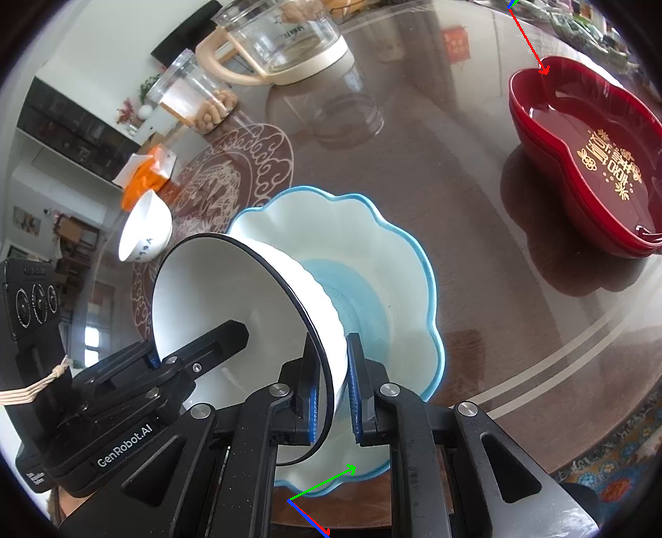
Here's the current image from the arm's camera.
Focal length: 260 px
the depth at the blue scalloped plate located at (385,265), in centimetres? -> 13 cm
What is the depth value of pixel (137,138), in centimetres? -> 208 cm
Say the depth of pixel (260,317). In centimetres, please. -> 14 cm
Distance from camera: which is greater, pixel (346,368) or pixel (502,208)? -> Pixel (502,208)
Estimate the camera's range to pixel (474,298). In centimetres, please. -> 14 cm
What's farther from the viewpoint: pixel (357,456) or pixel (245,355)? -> Pixel (245,355)
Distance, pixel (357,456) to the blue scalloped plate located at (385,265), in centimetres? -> 10 cm
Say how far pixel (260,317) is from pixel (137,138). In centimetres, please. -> 338 cm
